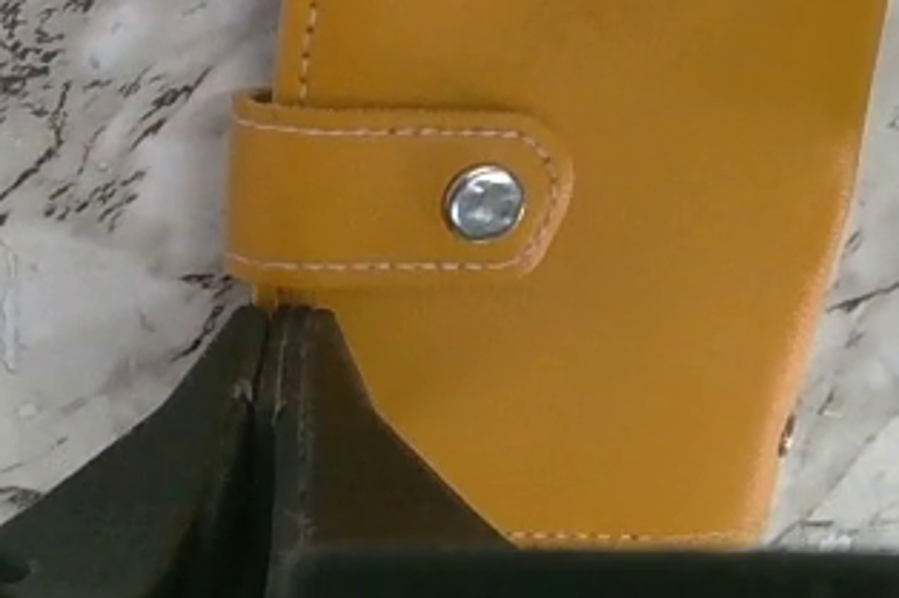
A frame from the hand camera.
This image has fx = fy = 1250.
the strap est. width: 2.1 cm
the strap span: 4.0 cm
